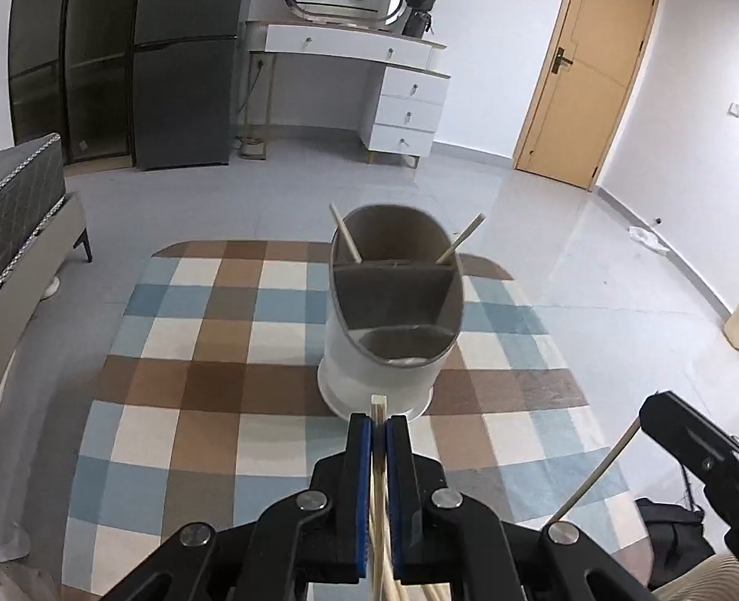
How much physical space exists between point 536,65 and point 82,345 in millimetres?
2811

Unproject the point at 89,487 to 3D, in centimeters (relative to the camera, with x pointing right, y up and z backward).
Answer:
(-25.1, -15.7, -23.1)

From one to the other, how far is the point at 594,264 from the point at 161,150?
213.9 cm

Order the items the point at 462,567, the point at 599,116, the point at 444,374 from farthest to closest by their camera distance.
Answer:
the point at 599,116 → the point at 444,374 → the point at 462,567

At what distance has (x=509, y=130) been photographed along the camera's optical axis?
7.684ft

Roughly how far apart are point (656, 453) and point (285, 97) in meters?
2.412

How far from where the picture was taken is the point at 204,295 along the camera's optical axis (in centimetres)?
44.3

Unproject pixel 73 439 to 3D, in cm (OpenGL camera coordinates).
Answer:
(-61.0, -26.4, -54.8)

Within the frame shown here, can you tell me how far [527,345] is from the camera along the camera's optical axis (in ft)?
1.576

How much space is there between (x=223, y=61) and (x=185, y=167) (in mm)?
549

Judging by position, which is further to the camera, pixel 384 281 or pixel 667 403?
pixel 384 281

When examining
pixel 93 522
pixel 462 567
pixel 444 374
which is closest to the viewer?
pixel 462 567

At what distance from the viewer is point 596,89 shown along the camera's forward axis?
84.16 inches

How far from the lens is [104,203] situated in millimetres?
1250

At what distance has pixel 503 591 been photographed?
0.045 m

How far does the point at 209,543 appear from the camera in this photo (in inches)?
2.33

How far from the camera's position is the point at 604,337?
1.140 meters

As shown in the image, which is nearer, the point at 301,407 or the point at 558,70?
the point at 301,407

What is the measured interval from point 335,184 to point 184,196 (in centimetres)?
66.4

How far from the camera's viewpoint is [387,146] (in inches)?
72.08

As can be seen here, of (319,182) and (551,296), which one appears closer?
(551,296)

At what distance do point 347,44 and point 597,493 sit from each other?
1782 millimetres

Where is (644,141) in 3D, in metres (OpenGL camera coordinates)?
(2.159, 1.337, -2.185)
